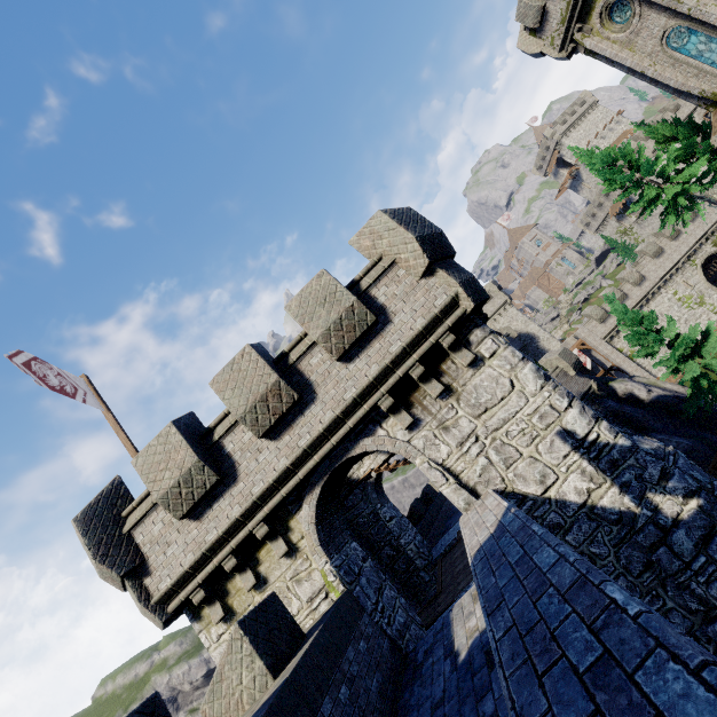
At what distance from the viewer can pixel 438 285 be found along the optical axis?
8.52 metres

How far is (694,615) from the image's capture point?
652cm

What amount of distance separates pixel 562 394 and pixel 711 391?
24.1 m

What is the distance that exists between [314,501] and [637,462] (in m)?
6.77

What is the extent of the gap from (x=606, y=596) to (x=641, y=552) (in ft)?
21.6

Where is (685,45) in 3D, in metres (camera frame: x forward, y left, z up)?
(20.43, -18.26, 17.50)

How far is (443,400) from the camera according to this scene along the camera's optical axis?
329 inches

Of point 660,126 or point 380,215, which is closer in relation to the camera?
point 380,215

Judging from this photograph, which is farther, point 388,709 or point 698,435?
point 698,435

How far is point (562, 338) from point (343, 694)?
79.1 m

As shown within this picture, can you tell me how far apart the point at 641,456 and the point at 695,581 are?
2.22 metres

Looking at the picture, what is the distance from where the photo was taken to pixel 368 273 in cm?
907

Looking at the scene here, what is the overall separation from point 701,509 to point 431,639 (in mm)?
5617

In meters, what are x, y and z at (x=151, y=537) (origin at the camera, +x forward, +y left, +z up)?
(8.56, 4.82, -4.17)

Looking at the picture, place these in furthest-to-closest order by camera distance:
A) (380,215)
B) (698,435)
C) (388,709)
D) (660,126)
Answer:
(660,126)
(698,435)
(380,215)
(388,709)

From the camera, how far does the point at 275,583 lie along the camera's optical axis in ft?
26.9

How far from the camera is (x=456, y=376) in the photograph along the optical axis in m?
8.41

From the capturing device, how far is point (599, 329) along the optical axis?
1664 inches

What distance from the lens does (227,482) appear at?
8.48 meters

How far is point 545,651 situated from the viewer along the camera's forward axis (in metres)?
2.20

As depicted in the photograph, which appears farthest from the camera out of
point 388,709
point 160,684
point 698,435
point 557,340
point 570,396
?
point 160,684

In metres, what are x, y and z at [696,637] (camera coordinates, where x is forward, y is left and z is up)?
(6.45, -6.02, -4.95)

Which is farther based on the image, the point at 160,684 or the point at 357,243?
the point at 160,684
